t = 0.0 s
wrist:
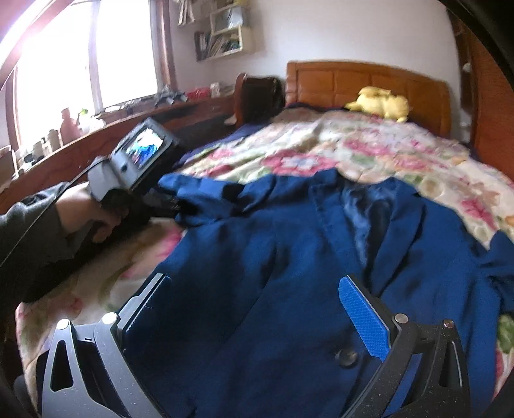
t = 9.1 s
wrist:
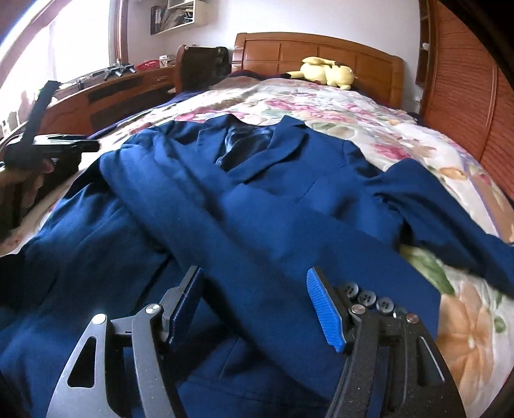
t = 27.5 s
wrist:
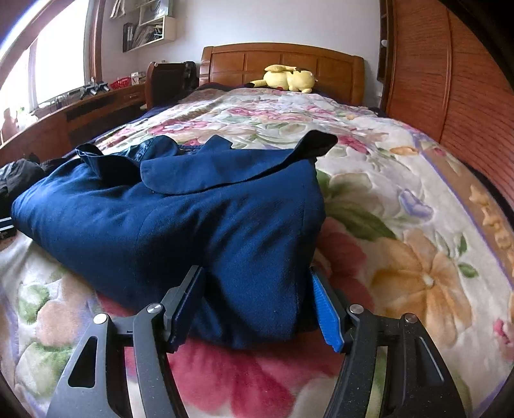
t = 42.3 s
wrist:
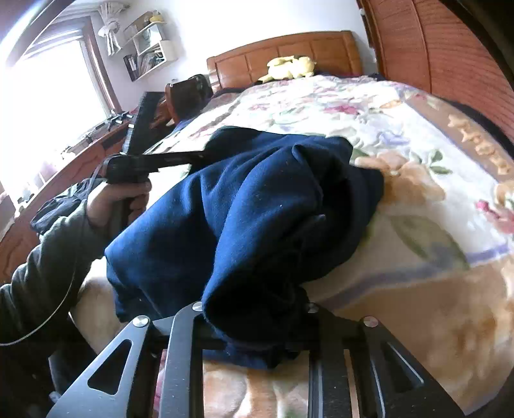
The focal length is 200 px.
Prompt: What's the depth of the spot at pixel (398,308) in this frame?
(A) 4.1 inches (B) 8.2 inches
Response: (A)

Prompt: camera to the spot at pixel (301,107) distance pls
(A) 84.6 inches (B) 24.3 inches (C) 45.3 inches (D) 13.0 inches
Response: (B)

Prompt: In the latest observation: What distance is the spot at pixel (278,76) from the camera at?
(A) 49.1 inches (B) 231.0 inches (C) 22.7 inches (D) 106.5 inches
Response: (A)

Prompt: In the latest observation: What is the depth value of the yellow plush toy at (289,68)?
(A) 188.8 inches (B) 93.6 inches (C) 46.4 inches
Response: (C)

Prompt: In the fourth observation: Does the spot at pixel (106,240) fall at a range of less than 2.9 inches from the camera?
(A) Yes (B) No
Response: (B)

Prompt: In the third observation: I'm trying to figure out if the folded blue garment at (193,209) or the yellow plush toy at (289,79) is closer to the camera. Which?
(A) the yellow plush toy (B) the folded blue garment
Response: (B)

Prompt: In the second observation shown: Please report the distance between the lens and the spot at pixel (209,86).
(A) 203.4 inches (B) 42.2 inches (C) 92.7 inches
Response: (B)

